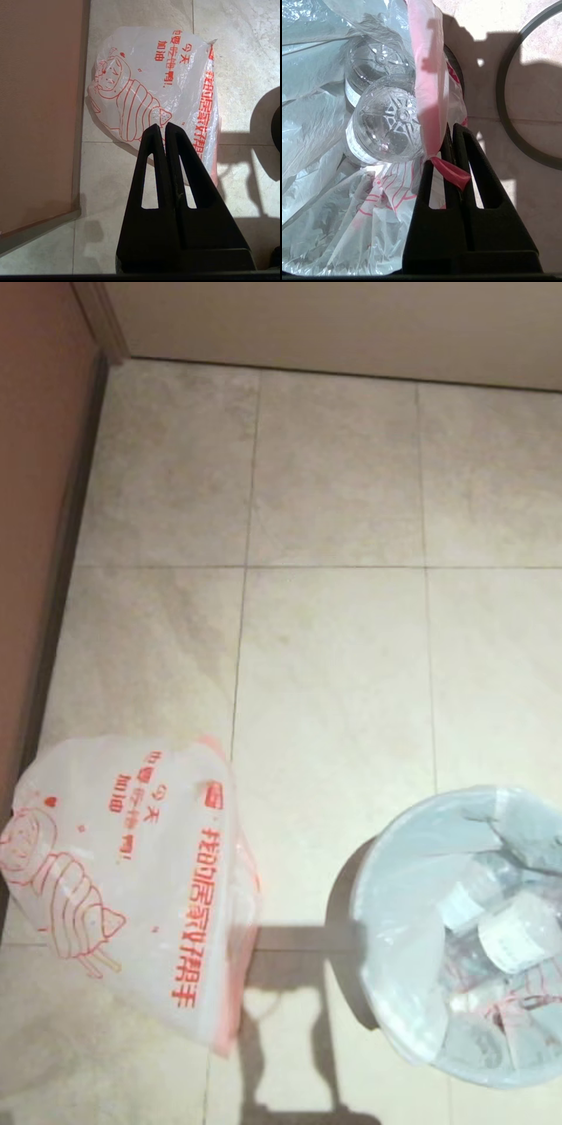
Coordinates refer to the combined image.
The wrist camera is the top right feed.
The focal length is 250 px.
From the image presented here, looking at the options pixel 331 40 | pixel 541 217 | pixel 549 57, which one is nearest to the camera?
pixel 331 40

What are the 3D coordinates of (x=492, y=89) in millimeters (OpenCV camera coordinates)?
(110, -80, 392)

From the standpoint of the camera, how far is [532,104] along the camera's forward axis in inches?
15.08

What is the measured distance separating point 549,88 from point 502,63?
0.260 feet

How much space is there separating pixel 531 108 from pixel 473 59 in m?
0.12

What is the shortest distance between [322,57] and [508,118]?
0.991 feet

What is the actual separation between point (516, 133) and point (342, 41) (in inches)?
12.20

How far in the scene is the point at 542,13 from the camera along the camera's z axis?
0.34 m

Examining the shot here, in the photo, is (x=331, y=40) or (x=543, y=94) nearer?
(x=331, y=40)

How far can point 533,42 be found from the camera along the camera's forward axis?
35.5cm

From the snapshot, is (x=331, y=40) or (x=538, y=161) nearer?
(x=331, y=40)

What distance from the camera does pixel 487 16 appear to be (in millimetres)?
360

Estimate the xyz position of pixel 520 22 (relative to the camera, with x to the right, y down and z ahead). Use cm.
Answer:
(14.0, -16.8, 35.1)

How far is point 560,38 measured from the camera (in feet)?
1.13

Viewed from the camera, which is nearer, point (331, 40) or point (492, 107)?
point (331, 40)

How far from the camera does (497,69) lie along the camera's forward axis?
1.250 ft

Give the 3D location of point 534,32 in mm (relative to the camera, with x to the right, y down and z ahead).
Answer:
(160, -153, 350)

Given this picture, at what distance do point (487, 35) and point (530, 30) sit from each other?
6.0 cm

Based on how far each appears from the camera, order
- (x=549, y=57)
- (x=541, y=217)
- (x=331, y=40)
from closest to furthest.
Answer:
(x=331, y=40) → (x=549, y=57) → (x=541, y=217)

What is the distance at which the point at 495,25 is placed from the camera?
1.185 feet

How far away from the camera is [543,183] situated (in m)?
0.41

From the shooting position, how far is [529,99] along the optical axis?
38.2 centimetres

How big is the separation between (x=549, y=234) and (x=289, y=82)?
0.46 m
